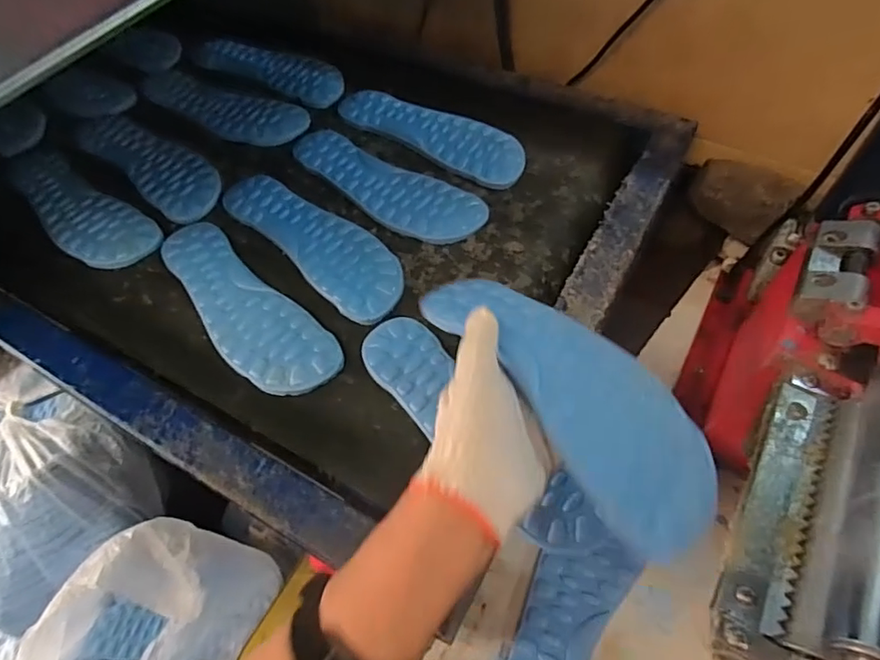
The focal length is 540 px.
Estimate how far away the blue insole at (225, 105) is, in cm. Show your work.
Endpoints: (141, 85), (303, 133)
Physical size ≈ 21.9 cm
Apparent size = √((303 - 141)² + (133 - 85)²) = 169 px
Depth = focal length · physical size / apparent size = 540 · 21.9 / 169 = 70.0 cm
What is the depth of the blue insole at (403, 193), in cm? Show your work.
Endpoints: (293, 148), (477, 230)
Physical size ≈ 22.4 cm
Apparent size = √((477 - 293)² + (230 - 148)²) = 201 px
Depth = focal length · physical size / apparent size = 540 · 22.4 / 201 = 60.2 cm
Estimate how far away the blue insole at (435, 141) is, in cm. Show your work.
Endpoints: (347, 95), (522, 174)
Physical size ≈ 22.9 cm
Apparent size = √((522 - 347)² + (174 - 95)²) = 192 px
Depth = focal length · physical size / apparent size = 540 · 22.9 / 192 = 64.4 cm
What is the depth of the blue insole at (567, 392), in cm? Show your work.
Endpoints: (460, 279), (693, 542)
Physical size ≈ 23.2 cm
Apparent size = √((693 - 460)² + (542 - 279)²) = 351 px
Depth = focal length · physical size / apparent size = 540 · 23.2 / 351 = 35.7 cm
